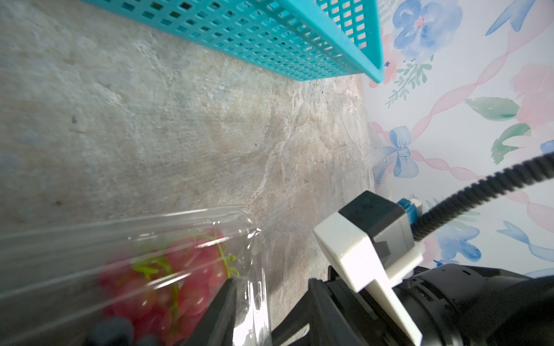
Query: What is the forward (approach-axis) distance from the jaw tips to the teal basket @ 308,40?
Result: 0.115 metres
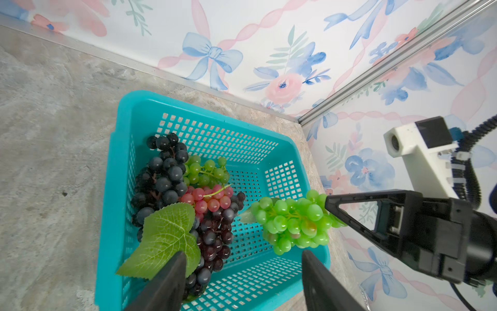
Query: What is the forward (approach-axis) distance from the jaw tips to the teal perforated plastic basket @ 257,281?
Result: 0.093 metres
